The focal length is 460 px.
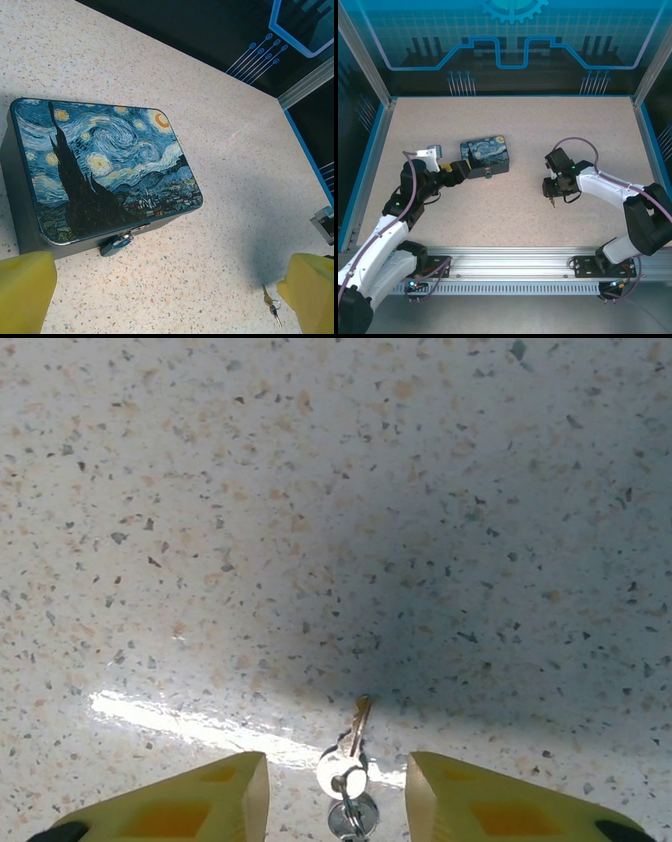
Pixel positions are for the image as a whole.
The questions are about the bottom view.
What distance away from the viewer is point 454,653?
11.8 cm

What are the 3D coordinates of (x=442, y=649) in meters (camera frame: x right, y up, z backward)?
(0.028, -0.016, -0.118)

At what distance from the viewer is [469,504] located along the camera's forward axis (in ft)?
0.37

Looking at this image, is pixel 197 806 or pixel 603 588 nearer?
pixel 197 806

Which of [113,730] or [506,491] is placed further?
[113,730]

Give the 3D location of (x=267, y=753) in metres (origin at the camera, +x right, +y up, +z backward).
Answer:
(-0.019, -0.047, -0.128)

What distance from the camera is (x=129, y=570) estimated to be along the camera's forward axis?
0.12m

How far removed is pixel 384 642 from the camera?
120 millimetres

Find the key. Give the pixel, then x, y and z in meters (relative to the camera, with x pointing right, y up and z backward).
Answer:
[352, 757], at (0.005, -0.046, -0.125)

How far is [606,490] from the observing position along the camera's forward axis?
10.8 centimetres

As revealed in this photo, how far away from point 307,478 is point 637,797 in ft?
0.39

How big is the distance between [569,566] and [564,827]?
2.69 inches

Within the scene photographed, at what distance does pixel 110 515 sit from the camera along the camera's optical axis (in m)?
0.12

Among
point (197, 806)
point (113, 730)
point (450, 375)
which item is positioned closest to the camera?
point (197, 806)

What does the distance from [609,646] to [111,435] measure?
0.456 ft

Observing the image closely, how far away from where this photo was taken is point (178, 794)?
0.232 feet

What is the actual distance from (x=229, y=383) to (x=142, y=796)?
95mm

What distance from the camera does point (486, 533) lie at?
0.11m
